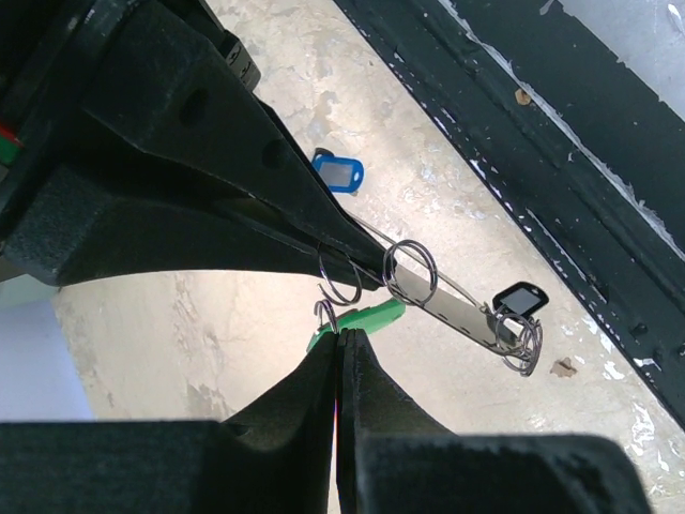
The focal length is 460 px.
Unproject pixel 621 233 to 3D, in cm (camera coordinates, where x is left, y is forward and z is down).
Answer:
(-17.4, 27.4, -1.4)

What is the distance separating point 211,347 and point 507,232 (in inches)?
14.60

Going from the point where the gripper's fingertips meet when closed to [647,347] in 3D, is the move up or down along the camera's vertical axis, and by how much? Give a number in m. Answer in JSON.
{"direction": "down", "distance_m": 0.030}

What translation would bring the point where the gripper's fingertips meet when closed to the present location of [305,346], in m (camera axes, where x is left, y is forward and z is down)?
(0.036, 0.303, 0.062)

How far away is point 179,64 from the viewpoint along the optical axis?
0.076 m

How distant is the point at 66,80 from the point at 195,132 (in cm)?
2.1

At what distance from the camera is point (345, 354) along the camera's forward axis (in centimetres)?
12.1

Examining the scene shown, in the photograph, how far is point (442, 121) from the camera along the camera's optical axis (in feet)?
1.140

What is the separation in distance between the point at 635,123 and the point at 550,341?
148 millimetres

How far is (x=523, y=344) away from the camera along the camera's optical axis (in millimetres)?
176

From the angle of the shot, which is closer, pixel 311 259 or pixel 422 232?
pixel 311 259

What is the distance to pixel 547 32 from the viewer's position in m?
0.292

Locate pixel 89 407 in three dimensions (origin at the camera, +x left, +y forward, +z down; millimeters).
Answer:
(405, 756, 242)

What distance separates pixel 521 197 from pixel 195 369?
1.425 feet

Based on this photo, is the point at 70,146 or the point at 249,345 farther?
the point at 249,345

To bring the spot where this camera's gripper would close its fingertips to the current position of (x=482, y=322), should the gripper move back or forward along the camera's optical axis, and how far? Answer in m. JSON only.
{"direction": "forward", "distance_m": 0.019}

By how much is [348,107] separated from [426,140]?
8.5cm

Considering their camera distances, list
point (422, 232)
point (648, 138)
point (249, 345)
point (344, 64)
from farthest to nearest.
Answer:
1. point (249, 345)
2. point (344, 64)
3. point (422, 232)
4. point (648, 138)

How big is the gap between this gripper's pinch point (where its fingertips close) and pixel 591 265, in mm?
213

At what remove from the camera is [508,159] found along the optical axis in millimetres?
317

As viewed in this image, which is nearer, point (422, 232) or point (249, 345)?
point (422, 232)

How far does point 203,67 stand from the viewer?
7.9 cm

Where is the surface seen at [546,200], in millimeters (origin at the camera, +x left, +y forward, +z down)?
(-138, 302, -38)

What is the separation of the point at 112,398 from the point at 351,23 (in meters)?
0.626

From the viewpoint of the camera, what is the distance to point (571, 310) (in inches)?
11.76

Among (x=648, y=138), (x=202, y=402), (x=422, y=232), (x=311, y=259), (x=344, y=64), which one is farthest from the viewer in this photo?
(x=202, y=402)

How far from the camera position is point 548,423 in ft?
1.021
